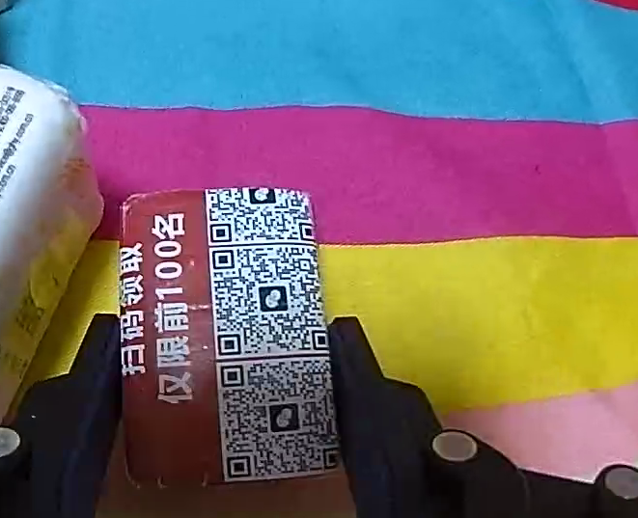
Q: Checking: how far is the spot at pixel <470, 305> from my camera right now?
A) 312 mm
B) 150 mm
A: B) 150 mm
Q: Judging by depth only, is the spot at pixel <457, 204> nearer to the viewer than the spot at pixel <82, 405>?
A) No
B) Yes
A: A) No
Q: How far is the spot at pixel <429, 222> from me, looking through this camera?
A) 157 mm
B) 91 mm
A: A) 157 mm
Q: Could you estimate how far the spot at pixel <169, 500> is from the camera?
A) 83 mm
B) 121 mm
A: B) 121 mm
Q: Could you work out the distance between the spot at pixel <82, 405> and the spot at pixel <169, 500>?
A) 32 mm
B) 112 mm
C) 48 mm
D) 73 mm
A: C) 48 mm
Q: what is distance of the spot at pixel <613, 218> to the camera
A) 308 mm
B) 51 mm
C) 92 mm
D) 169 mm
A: D) 169 mm
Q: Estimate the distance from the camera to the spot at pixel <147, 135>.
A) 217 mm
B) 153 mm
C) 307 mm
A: B) 153 mm
